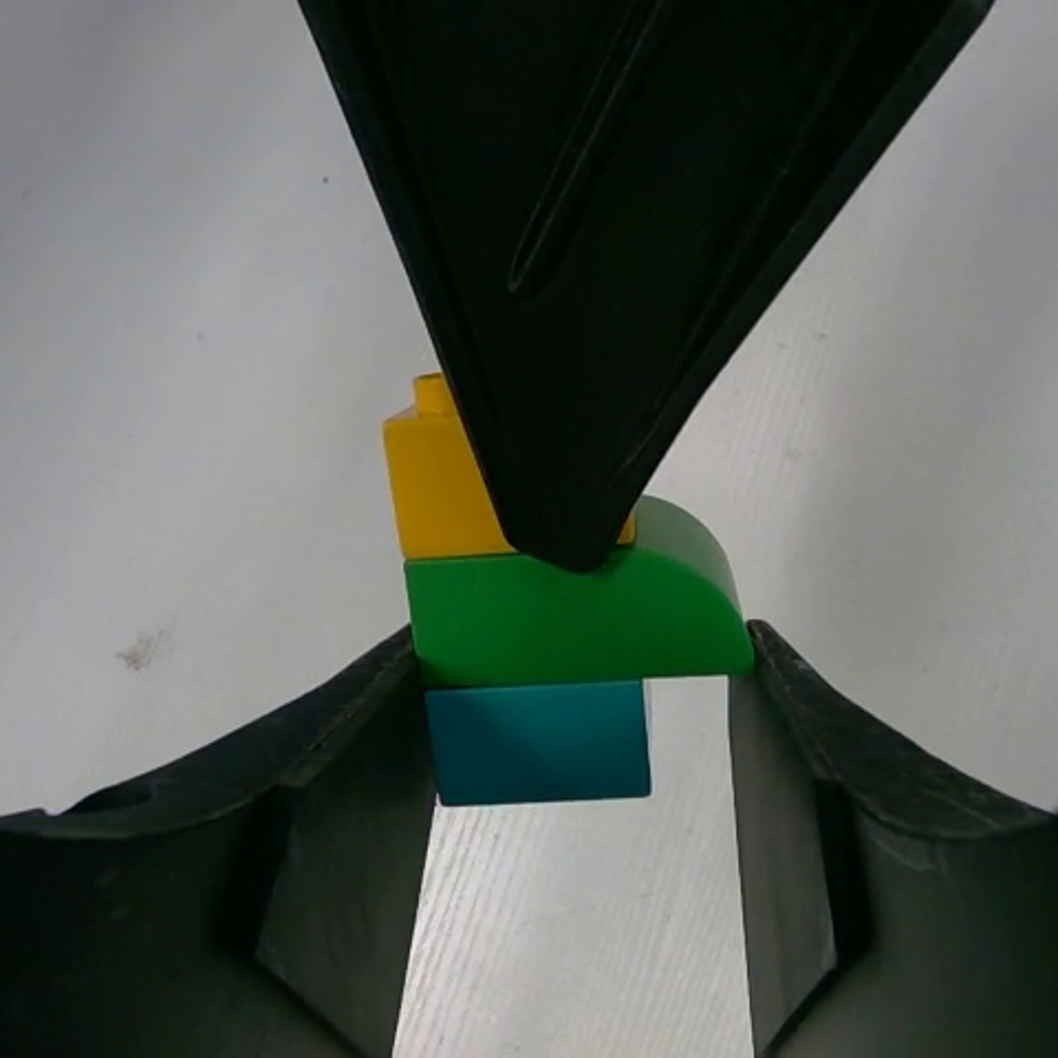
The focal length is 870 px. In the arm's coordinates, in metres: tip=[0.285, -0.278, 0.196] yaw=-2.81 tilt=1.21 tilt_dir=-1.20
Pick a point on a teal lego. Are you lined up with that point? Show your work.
Teal lego: at (556, 739)
Where the gripper would land if lowered straight down: (580, 641)
Error right in the picture ≈ 0.000 m
Error up in the picture ≈ -0.019 m
Picture right, in the arm's axes = (cos(yaw), sin(yaw)) = (cos(-2.81), sin(-2.81)) = (-0.946, -0.326)
Picture up, in the arm's axes = (-sin(yaw), cos(yaw)) = (0.326, -0.946)
Move = error right × picture right + error up × picture up = 0.000 × (-0.946, -0.326) + (-0.019) × (0.326, -0.946) = (-0.006, 0.018) m
Target = tip + move = (0.285, -0.278) + (-0.006, 0.018) = (0.279, -0.260) m
Length of the move = √((-0.006)² + 0.018²) = 0.019 m
Lined up (within 0.02 m)? 0.019 < 0.02, so yes
